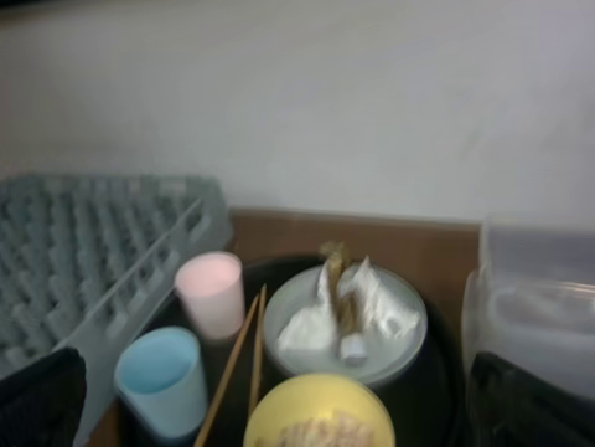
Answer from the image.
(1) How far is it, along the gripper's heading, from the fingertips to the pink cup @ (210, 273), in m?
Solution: 0.354 metres
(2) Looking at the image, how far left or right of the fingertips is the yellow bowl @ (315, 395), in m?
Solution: 0.037 metres right
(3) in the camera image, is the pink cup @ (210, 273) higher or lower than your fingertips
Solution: higher
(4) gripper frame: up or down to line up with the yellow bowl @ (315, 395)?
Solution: down
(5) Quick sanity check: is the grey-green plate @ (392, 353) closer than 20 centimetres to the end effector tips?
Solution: no
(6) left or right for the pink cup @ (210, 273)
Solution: left
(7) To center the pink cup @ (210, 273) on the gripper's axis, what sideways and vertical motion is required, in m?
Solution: 0.082 metres left; 0.192 metres down
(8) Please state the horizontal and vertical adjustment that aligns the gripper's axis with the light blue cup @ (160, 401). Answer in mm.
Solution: 99 millimetres left; 212 millimetres down
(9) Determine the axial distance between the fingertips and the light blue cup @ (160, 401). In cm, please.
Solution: 17.7 centimetres
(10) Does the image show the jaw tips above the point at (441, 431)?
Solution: yes
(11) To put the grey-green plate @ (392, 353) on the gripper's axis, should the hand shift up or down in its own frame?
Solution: down
